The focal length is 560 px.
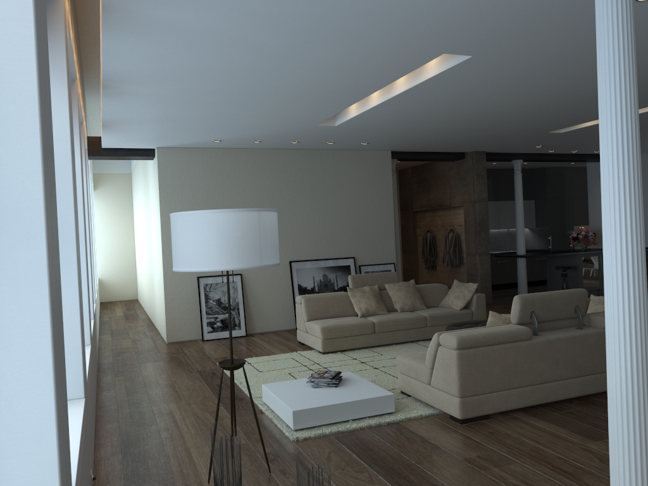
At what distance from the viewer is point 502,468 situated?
358 centimetres

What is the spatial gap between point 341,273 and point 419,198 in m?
3.82

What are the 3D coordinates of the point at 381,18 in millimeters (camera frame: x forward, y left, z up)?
(3811, -393, 1528)

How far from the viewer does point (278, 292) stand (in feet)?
30.3

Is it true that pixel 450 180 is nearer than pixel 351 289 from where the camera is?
No

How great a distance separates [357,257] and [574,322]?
4923 mm

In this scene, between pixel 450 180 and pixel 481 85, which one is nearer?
pixel 481 85

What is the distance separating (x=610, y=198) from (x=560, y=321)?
9.53 feet

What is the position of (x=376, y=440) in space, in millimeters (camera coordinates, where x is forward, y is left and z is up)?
(4162, -392, -1467)

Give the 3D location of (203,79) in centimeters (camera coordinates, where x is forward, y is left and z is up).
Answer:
(506, 109, 148)

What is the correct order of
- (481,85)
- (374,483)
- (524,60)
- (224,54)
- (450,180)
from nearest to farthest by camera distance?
(374,483)
(224,54)
(524,60)
(481,85)
(450,180)

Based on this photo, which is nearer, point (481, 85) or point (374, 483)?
point (374, 483)

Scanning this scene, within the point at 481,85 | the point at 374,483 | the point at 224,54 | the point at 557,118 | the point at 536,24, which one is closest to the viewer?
the point at 374,483

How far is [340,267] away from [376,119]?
10.3 feet

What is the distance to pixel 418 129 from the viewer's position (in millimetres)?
8076

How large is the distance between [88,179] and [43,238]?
7542 millimetres

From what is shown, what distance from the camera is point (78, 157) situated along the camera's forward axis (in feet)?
16.1

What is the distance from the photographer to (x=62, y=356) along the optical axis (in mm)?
1779

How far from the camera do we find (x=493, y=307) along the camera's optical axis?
35.2 feet

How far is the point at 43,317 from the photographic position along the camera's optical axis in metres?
1.49

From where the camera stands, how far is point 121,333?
977cm

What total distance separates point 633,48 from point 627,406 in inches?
61.8

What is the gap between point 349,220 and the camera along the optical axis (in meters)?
9.70
